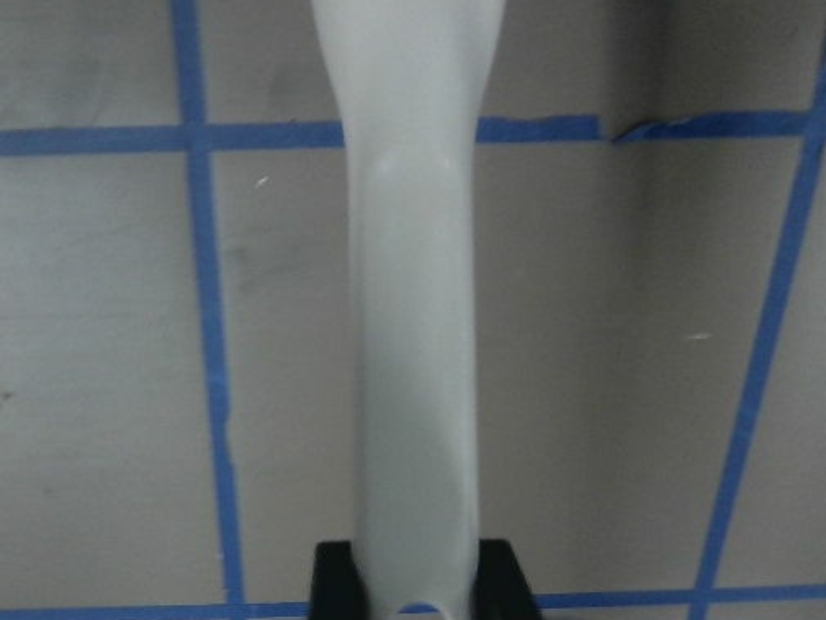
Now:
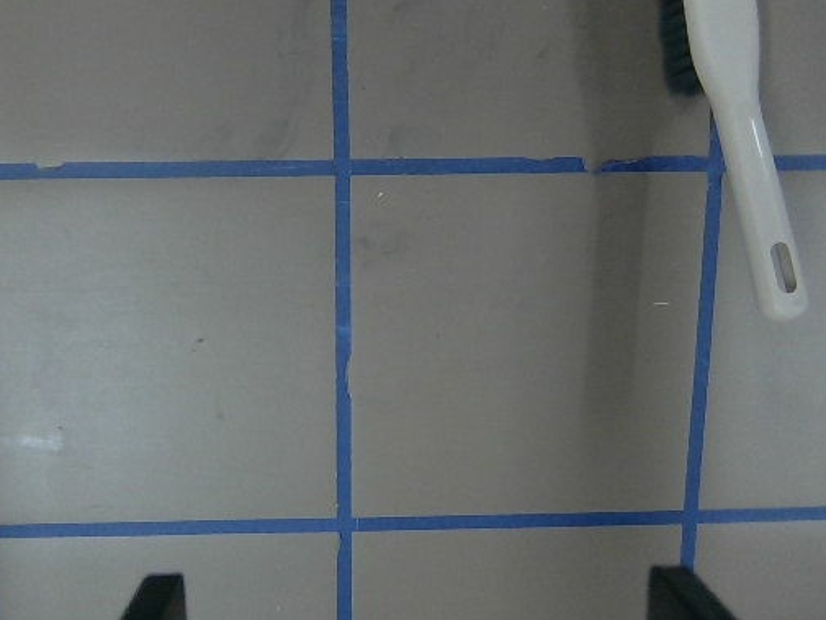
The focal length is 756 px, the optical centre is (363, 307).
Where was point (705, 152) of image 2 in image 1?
[804, 105]
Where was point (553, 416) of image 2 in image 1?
[527, 483]
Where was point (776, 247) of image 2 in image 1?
out of view
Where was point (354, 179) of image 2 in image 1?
[217, 156]
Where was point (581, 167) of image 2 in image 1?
[593, 132]
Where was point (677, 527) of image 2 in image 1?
[683, 608]
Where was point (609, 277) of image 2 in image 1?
[622, 300]
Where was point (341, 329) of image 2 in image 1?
[214, 377]
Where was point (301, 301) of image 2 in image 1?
[151, 340]
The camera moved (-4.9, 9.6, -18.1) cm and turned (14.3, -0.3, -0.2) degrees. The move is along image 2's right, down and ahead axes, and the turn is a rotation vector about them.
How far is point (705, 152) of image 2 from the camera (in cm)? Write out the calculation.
Match in image 1: (804, 105)
Lens distortion: small
Corrected for the turn = (804, 105) rotated by (-14.3, 0.3, 0.2) degrees = (795, 299)
Parallax in y = 299 − 152 = 147 px
Pixels from centre = 299 − 307 = -8 px
Depth = (focal length × move down − pixels from centre × move ahead) / parallax = (756 × 9.6 − (-8) × (-18.1)) / 147 = (7257.6 − 144.8) / 147 = 7112.8 / 147 = 48.4 cm
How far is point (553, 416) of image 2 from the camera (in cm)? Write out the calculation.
Match in image 1: (527, 483)
Lens distortion: small
Corrected for the turn = (527, 483) rotated by (-14.3, 0.3, 0.2) degrees = (546, 700)
Parallax in y = 700 − 416 = 284 px
Pixels from centre = 700 − 307 = 393 px
Depth = (focal length × move down − pixels from centre × move ahead) / parallax = (756 × 9.6 − 393 × (-18.1)) / 284 = (7257.6 − (-7113.3)) / 284 = 14370.9 / 284 = 50.6 cm
